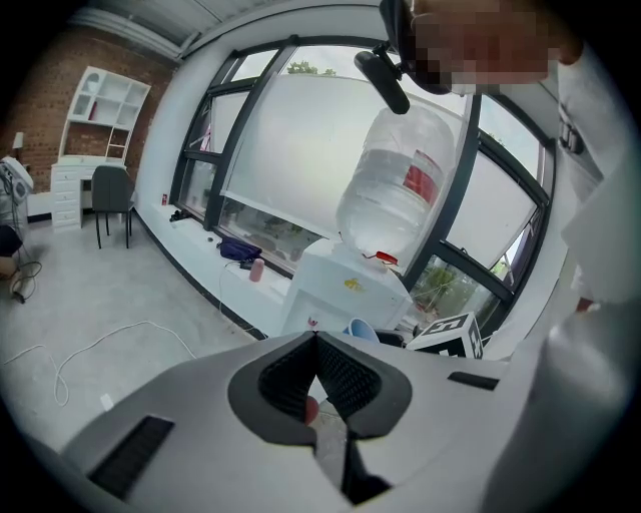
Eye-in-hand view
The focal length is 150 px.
What's the distance from my viewpoint to the dispenser at (345, 301)? I need it in inches.
=> The camera is 13.7 in from the dispenser at (345, 301).
What's the distance from my viewpoint to the surface at (193, 233)? I need it in inches.
=> The camera is 42.1 in from the surface at (193, 233).
What's the distance from my viewpoint to the surface at (287, 204)? I need it in inches.
=> The camera is 41.6 in from the surface at (287, 204).
What's the distance from my viewpoint to the surface at (289, 299)? I need it in inches.
=> The camera is 15.4 in from the surface at (289, 299).
What's the distance from my viewpoint to the surface at (233, 198)? I need it in inches.
=> The camera is 46.1 in from the surface at (233, 198).
